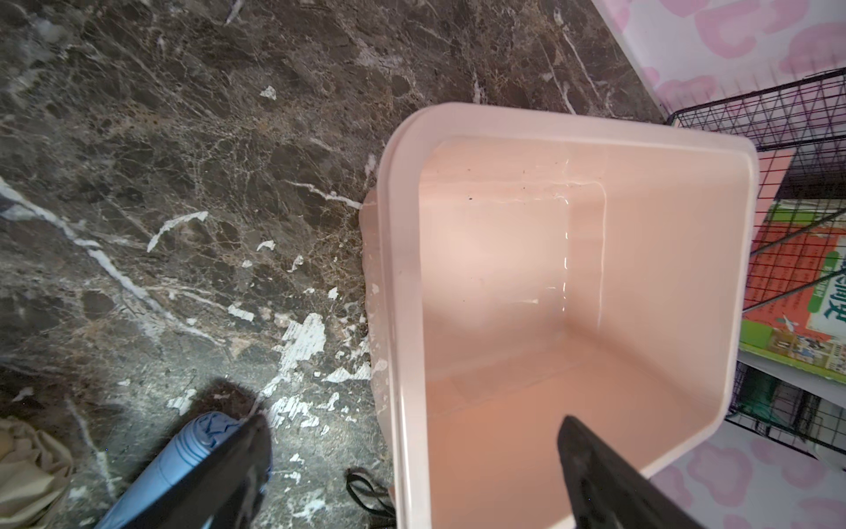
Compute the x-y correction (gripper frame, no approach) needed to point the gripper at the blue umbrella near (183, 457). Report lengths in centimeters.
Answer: left by 14.2, down by 9.5
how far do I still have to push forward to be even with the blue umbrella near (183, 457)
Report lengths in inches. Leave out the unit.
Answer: 2.0
